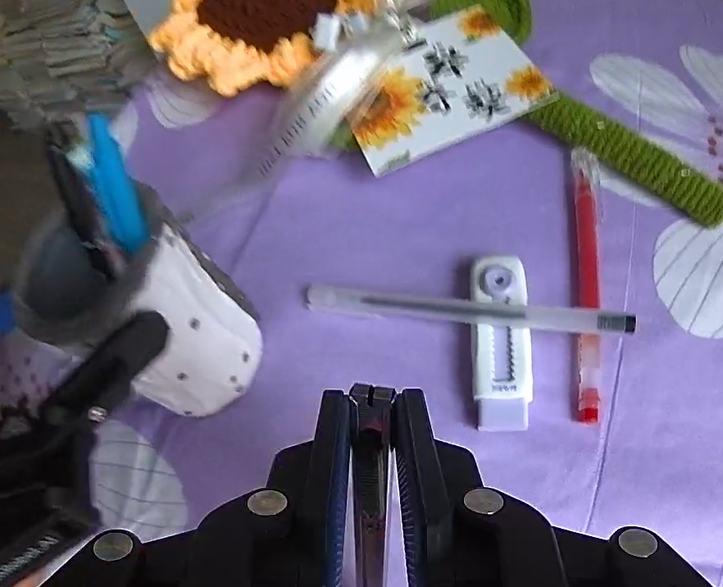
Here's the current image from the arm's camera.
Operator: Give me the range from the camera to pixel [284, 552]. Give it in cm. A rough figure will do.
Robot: 7 centimeters
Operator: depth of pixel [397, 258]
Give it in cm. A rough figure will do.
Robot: 25 centimeters
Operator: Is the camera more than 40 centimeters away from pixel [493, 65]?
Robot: no
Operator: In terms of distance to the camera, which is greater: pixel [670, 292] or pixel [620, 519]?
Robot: pixel [670, 292]
